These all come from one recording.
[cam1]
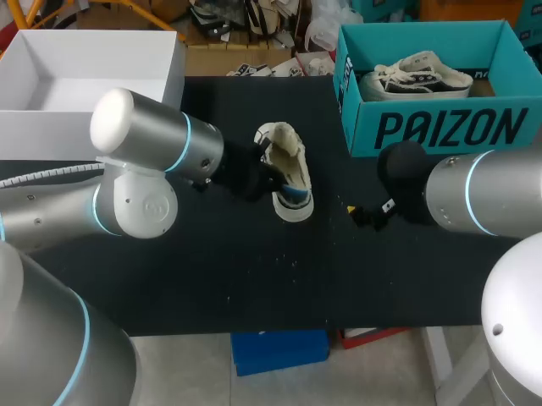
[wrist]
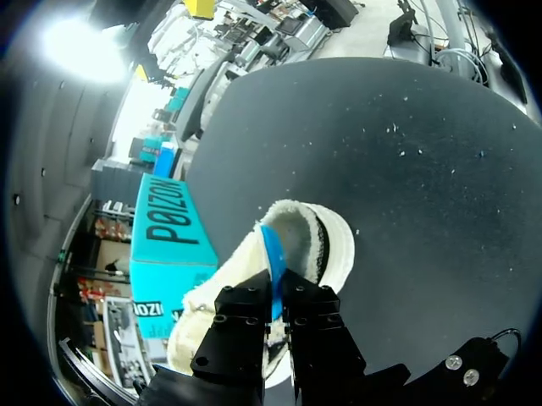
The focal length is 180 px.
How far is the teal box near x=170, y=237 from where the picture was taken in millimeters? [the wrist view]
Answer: The distance from the camera to the teal box near x=170, y=237 is 279mm.
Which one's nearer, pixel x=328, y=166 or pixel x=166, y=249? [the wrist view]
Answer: Of pixel x=328, y=166 and pixel x=166, y=249, nearest the camera position is pixel x=328, y=166.
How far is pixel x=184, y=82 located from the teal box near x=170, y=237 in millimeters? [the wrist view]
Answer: The vector from pixel x=184, y=82 to the teal box near x=170, y=237 has a length of 4968mm.
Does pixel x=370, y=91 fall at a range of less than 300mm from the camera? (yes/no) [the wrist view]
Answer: yes
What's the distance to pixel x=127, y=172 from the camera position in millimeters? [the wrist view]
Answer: The camera is separated from pixel x=127, y=172 by 1224mm.
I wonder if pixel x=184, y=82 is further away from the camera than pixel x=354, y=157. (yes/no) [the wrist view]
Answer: yes
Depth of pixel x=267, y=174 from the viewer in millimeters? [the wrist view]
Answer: From the lens, pixel x=267, y=174 is about 238mm away.
